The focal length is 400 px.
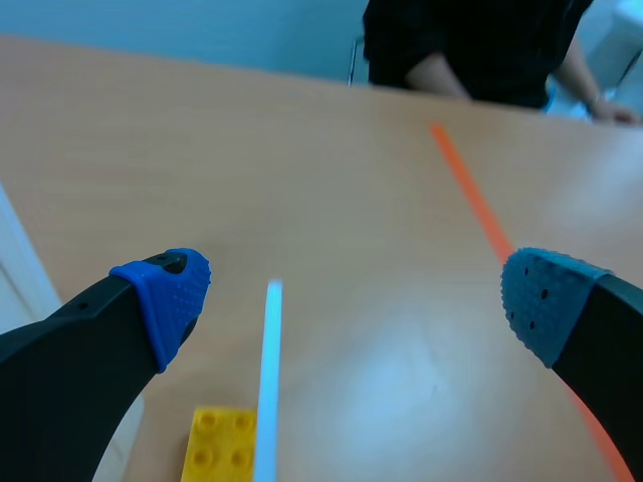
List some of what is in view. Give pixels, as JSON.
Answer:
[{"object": "yellow brick", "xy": [217, 448]}]

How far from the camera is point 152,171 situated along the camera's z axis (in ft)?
1.129

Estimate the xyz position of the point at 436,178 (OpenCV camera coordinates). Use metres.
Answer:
(0.118, -0.074, 0.417)

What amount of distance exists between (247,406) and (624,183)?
524 millimetres

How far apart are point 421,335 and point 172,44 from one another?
0.953 m

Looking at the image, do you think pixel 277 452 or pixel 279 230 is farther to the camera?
pixel 279 230

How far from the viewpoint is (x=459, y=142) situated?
0.485 m

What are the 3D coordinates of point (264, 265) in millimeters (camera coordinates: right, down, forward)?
(-44, 13, 290)

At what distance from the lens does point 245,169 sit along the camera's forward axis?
36.9 centimetres

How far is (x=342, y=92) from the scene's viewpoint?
20.69 inches

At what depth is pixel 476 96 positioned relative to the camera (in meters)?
0.765

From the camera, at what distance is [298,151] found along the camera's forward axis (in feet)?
1.336

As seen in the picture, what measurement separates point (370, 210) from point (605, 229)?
10.00 inches

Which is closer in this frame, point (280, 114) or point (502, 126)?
point (280, 114)

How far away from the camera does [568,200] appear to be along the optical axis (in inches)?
17.04

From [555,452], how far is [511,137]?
1.356 feet

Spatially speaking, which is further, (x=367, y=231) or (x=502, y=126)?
(x=502, y=126)

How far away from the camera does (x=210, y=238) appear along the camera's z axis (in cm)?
30.0
